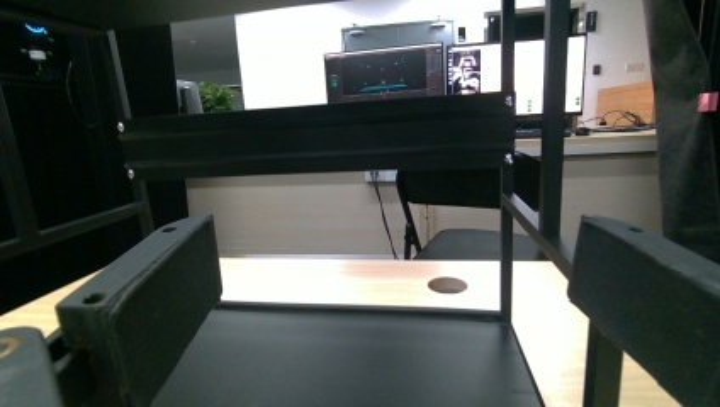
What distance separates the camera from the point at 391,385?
0.276 metres

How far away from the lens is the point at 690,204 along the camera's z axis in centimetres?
109.9

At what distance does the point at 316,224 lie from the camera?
1691 mm

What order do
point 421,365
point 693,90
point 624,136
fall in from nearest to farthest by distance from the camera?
point 421,365, point 693,90, point 624,136

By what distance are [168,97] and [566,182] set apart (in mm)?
1627

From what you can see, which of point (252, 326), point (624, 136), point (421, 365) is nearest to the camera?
point (421, 365)

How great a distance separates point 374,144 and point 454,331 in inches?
7.32

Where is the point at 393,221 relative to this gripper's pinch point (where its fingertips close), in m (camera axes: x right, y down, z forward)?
(0.136, 0.073, 1.503)

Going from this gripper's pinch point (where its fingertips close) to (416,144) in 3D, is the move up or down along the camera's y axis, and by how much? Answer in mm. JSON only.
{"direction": "up", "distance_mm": 56}

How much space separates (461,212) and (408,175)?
1.692 feet

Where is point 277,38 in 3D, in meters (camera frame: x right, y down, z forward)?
(-0.813, -1.633, 3.640)

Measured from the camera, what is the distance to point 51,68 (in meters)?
1.310

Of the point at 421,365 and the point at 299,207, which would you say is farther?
the point at 299,207

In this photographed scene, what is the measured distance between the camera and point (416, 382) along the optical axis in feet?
0.913

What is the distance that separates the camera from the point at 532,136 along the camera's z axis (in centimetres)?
156.0

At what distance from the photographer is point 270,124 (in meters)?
0.332

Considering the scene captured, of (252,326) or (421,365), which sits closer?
(421,365)

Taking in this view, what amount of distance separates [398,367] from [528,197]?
2.540 ft

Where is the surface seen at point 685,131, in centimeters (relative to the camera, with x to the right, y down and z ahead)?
(98.4, -21.7, 111.0)

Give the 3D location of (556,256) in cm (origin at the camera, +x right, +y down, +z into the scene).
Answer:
(10.0, 2.7, 18.7)

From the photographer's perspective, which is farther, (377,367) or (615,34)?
(615,34)

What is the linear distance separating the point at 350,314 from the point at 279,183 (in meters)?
1.368

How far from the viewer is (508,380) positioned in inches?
10.72

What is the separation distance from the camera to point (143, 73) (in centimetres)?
141.0

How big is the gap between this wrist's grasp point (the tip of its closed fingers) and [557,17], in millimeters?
177

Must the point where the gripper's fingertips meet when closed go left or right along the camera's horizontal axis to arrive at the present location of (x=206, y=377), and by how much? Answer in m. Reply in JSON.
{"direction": "left", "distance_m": 0.135}

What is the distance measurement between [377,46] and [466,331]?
11.068ft
